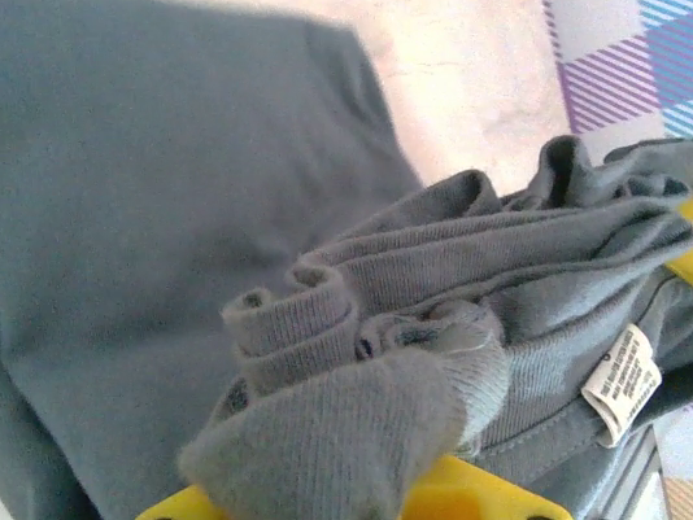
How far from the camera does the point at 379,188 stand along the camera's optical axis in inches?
11.16

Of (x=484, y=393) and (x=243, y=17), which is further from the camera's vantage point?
(x=243, y=17)

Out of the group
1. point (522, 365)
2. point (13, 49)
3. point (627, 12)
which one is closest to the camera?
point (522, 365)

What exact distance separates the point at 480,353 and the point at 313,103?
0.20 metres

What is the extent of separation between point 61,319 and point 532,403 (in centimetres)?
13.4

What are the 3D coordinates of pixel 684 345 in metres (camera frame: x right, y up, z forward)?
(0.108, -0.027, 0.160)

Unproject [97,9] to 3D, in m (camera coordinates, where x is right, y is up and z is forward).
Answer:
(-0.089, 0.090, 0.183)

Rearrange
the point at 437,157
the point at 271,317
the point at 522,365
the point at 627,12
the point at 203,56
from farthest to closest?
the point at 627,12 > the point at 437,157 > the point at 203,56 > the point at 522,365 > the point at 271,317

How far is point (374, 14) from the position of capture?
31.9 cm

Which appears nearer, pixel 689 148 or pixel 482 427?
pixel 482 427

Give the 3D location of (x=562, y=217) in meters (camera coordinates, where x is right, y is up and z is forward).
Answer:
(0.047, 0.009, 0.110)

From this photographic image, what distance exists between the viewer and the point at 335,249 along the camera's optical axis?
0.10 metres

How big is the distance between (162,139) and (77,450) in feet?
0.36

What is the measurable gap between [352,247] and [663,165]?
0.09 meters

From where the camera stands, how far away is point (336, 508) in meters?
0.05

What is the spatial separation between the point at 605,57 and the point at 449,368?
64.8 centimetres

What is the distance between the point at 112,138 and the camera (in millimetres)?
175

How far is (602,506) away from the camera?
475 millimetres

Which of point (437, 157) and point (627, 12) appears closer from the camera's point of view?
point (437, 157)

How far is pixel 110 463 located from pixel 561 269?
0.13 meters

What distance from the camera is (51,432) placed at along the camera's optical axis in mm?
144

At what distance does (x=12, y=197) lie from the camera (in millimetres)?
149

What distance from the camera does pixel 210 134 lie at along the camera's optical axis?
205 millimetres
